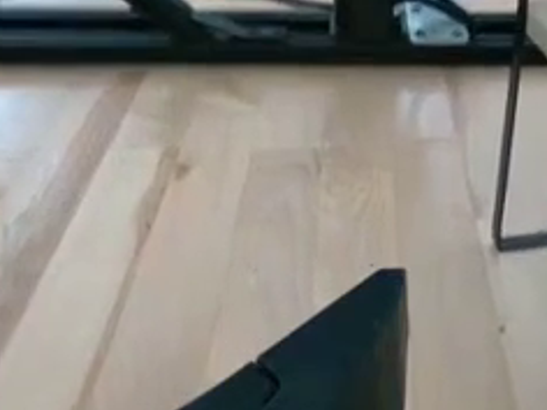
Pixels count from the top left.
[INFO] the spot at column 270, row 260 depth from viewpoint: 42.6 cm
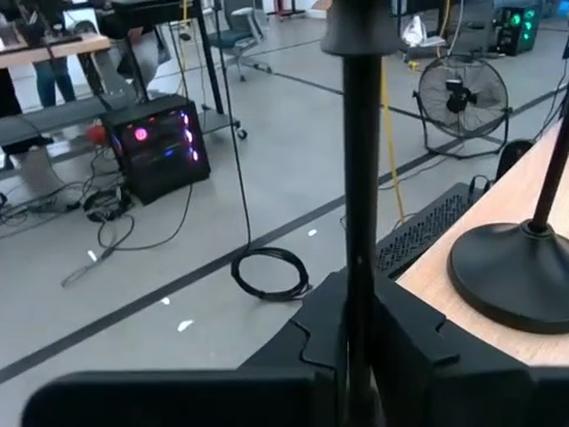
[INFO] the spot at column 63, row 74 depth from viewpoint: 271.1 cm
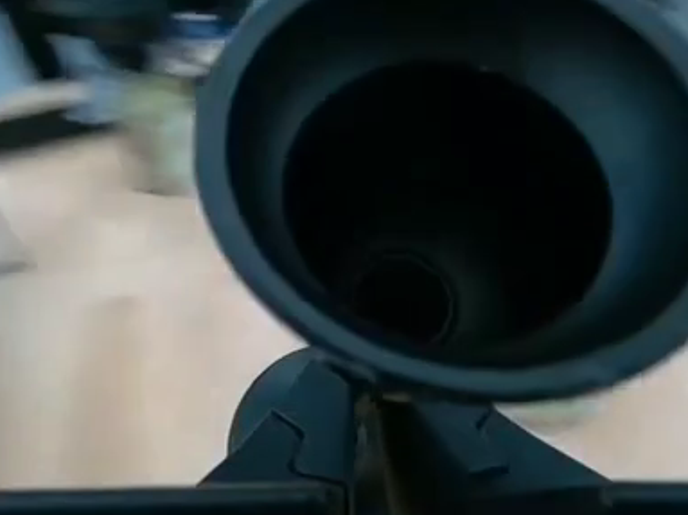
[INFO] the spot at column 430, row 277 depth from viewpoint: 10.9 cm
